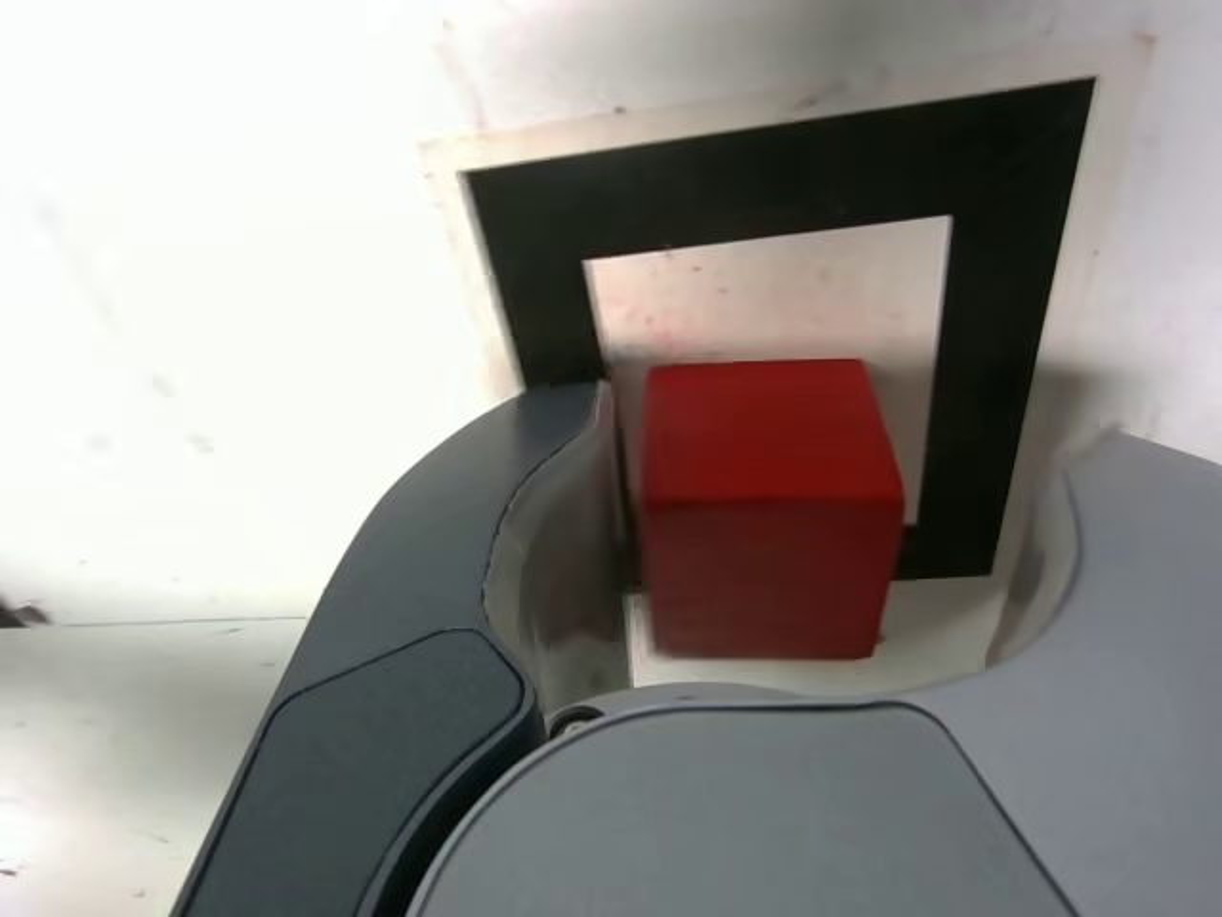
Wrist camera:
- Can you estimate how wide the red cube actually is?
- 3.9cm
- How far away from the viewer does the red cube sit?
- 11.2cm
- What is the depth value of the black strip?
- 11.6cm
